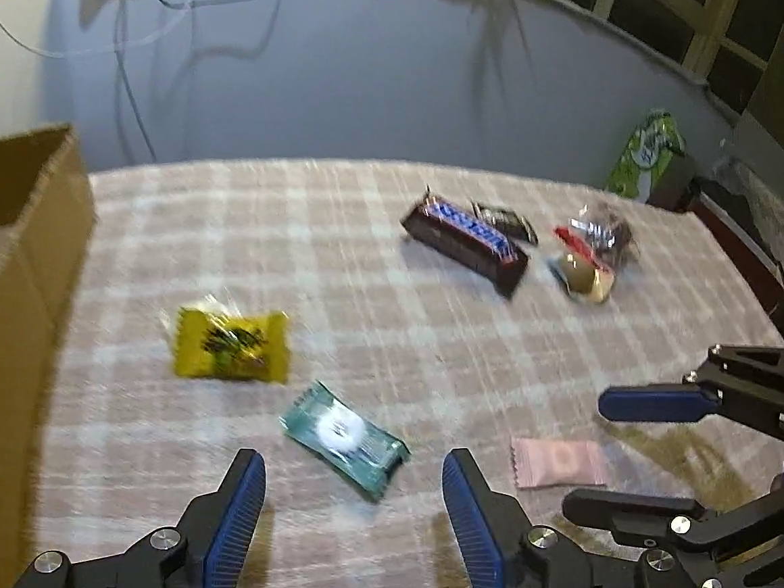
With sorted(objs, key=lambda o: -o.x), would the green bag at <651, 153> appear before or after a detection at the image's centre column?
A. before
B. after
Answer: A.
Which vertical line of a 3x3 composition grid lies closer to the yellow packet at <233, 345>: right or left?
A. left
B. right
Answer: A.
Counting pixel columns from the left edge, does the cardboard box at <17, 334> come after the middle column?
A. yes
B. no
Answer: B.
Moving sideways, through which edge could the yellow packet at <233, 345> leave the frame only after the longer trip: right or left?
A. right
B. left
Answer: A.
